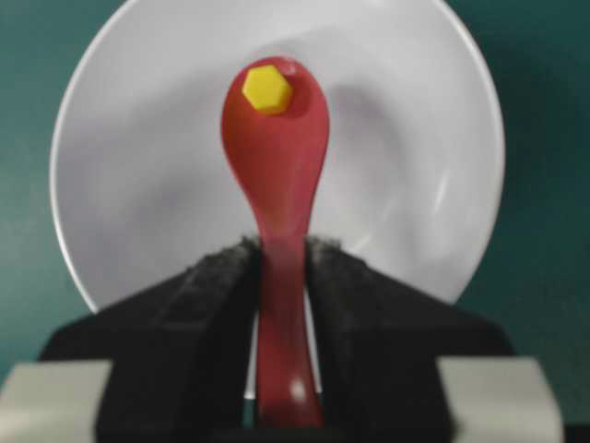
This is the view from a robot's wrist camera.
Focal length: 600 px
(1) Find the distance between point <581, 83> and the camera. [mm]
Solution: Looks like 240 millimetres.
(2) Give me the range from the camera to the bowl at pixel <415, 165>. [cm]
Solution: That's 22.6 centimetres.
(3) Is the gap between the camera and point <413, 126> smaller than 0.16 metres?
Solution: No.
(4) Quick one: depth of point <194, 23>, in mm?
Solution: Maybe 226 millimetres.
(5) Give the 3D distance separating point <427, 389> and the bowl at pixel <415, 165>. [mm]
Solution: About 159 millimetres.
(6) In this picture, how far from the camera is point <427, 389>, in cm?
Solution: It's about 7.6 centimetres away.
